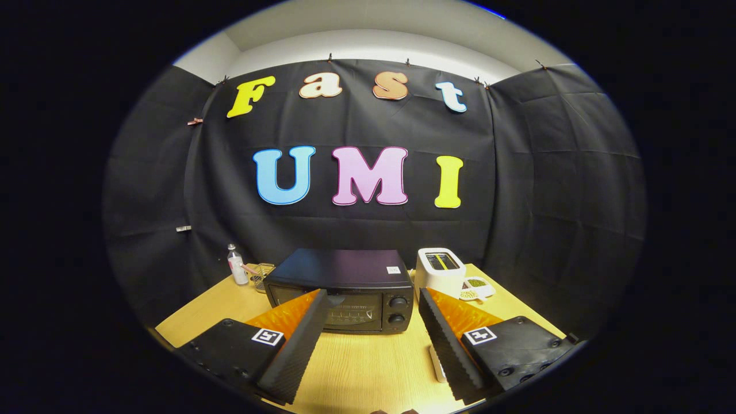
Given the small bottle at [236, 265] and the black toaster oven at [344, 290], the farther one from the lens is the small bottle.
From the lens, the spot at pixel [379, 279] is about 14.5 inches away.
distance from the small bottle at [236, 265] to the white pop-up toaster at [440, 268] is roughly 27.1 inches
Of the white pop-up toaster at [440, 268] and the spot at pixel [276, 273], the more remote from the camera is the white pop-up toaster at [440, 268].
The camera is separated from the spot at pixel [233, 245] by 21.6 inches.
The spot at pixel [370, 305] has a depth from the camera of 13.6 inches.
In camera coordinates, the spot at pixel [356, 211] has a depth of 34.3 inches.
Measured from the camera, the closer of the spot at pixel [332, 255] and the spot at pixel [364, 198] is the spot at pixel [332, 255].
